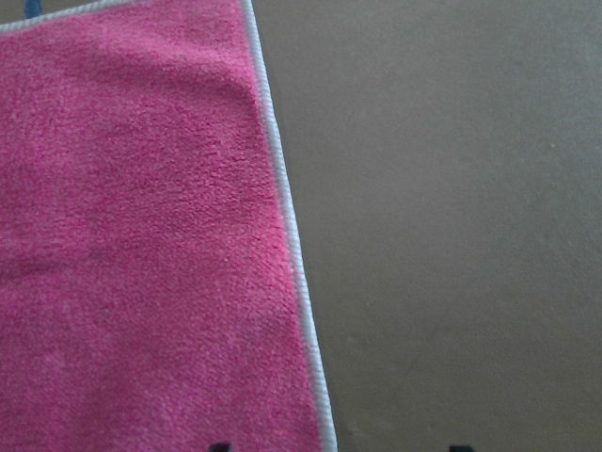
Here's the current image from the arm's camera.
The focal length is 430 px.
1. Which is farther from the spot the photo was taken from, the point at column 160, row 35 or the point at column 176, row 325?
point at column 160, row 35
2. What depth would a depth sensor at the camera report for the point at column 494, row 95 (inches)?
7.9
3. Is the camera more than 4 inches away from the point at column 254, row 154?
Yep.
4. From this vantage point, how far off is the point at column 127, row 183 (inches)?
7.9
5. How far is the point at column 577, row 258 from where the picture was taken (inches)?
7.1
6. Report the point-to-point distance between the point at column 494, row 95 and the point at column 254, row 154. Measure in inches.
4.5
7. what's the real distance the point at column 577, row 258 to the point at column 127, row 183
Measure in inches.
7.9
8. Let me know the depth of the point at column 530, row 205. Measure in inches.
7.4
